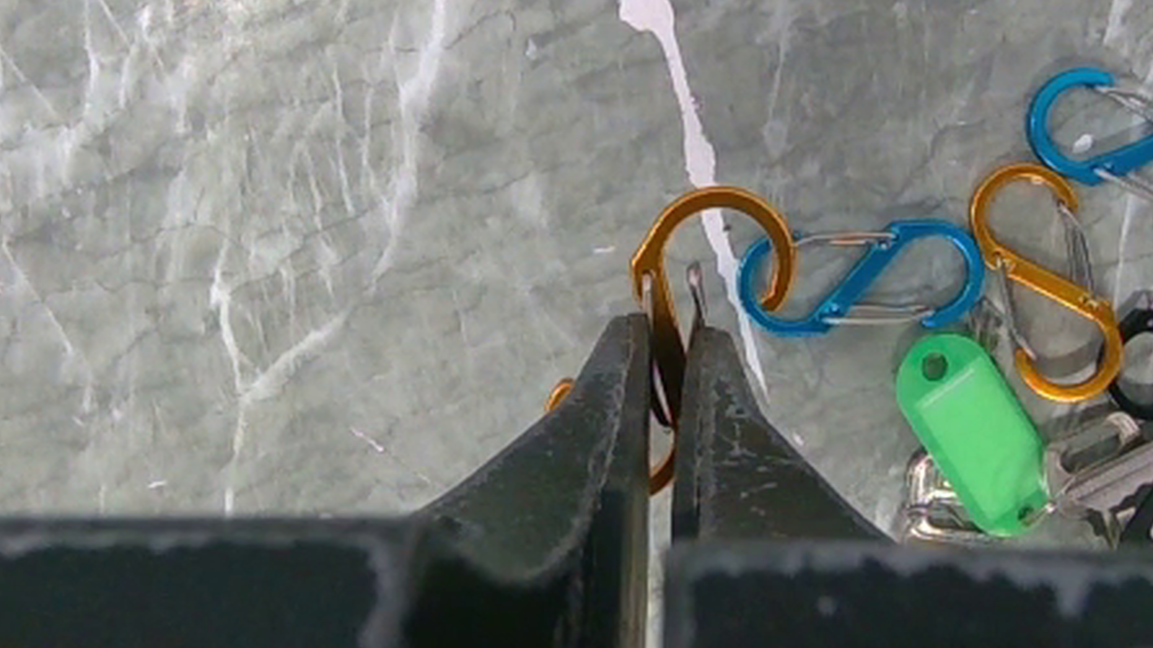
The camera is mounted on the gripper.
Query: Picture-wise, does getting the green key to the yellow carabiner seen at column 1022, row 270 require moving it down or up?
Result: up
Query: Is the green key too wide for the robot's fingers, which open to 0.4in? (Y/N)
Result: Y
